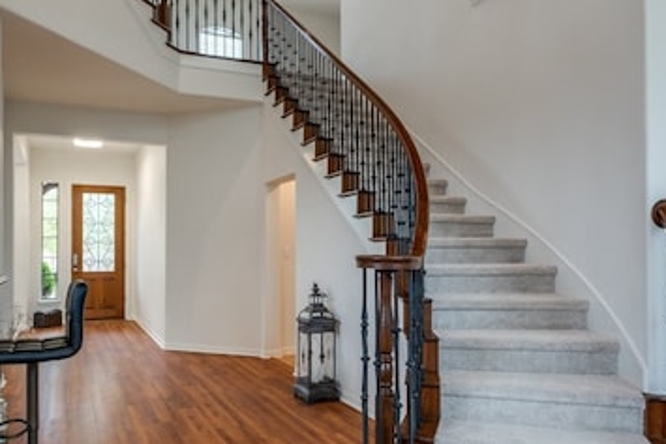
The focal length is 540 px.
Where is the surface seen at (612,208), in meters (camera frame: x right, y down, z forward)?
(1.43, -0.06, 2.89)

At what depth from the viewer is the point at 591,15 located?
10.00 ft

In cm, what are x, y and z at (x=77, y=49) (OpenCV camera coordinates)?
(-193, -130, 402)

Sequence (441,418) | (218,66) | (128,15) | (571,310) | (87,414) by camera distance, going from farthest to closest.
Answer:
(218,66) → (128,15) → (87,414) → (571,310) → (441,418)

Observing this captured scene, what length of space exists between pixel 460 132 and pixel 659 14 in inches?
73.8

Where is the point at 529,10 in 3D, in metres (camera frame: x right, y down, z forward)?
(1.25, -1.35, 3.63)

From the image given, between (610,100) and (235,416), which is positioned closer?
(610,100)

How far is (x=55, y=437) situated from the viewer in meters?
3.30

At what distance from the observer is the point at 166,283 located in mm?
6319

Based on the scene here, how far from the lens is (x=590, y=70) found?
3065 mm

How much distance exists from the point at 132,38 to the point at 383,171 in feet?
8.16

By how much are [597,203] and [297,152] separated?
2.82 m

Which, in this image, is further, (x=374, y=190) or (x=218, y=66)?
(x=218, y=66)

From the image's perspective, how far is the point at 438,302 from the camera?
3.14 m

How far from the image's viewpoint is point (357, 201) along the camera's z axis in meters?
3.96

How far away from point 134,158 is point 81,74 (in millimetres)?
4681

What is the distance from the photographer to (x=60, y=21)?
3.72 metres

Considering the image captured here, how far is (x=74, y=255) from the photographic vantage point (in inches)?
337

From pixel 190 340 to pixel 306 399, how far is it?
2.49 metres

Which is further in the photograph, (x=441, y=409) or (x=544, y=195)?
(x=544, y=195)

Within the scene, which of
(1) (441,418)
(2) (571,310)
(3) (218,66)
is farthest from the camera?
(3) (218,66)

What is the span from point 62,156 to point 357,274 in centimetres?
667

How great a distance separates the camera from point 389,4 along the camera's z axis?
5.34 metres
